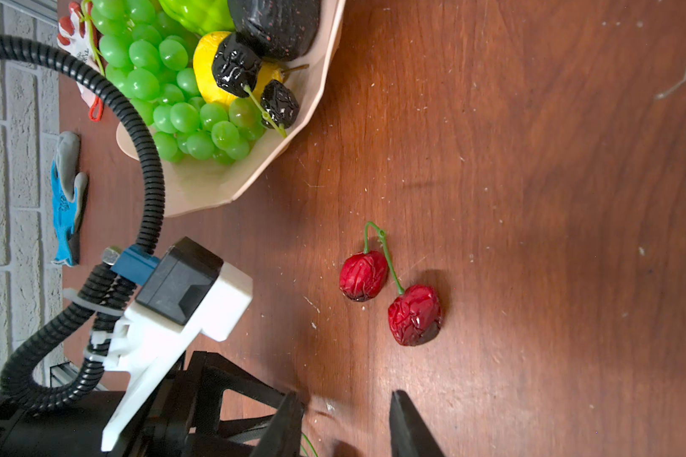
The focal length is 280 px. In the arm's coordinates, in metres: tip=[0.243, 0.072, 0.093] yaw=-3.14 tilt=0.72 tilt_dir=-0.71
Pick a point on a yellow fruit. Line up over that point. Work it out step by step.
Yellow fruit: pixel (202, 52)
Spot straight below the gripper: (415, 342)
Gap right in the picture ~ -0.137 m
Gap up in the picture ~ 0.172 m
Picture right, in the arm's axes = (cos(yaw), sin(yaw)) = (cos(-3.14), sin(-3.14)) = (-1.000, -0.002)
Picture up, in the arm's axes = (-sin(yaw), cos(yaw)) = (0.002, -1.000)
Move = gap right * picture right + gap up * picture up = -0.137 * (-1.000, -0.002) + 0.172 * (0.002, -1.000) = (0.137, -0.172) m
Goal = tip + move = (0.243, 0.072) + (0.137, -0.172) = (0.380, -0.100) m
Length of the move = sqrt(0.137**2 + (-0.172)**2) = 0.220 m
Lined up already (within 0.02 m)? 0.220 >= 0.02, so no
